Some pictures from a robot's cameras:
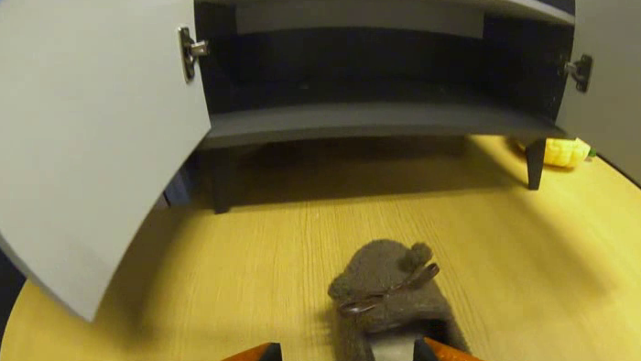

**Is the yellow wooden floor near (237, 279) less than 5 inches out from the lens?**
no

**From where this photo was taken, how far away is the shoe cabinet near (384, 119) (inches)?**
12.5 inches

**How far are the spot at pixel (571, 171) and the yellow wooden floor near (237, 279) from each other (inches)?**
24.4 inches

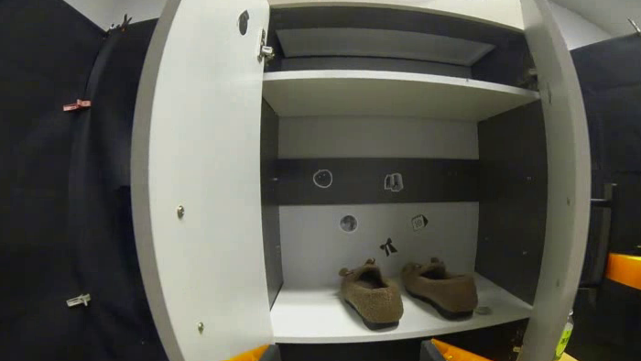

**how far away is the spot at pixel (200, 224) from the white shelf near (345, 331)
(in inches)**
13.1 inches

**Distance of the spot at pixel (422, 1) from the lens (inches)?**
16.4 inches

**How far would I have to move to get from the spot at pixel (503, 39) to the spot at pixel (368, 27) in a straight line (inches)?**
11.2 inches

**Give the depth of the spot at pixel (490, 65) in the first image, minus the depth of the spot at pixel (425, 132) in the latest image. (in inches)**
-9.2 inches

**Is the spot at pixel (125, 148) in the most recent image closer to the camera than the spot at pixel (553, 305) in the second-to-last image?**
no

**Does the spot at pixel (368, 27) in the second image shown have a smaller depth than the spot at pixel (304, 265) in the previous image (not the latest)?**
no

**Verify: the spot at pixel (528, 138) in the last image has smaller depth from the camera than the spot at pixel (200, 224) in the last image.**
no

